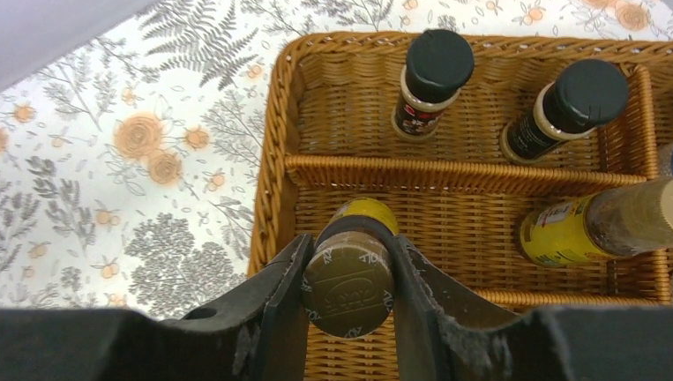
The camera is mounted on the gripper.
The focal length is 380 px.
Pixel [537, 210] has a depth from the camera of twenty-seven centimetres.
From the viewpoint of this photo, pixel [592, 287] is twenty-nine centimetres away.
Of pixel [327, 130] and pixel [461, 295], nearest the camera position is pixel [461, 295].
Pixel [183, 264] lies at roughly thirty-three centimetres from the camera.
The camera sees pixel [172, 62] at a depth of thirty-seven centimetres.
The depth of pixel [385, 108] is thirty-three centimetres.
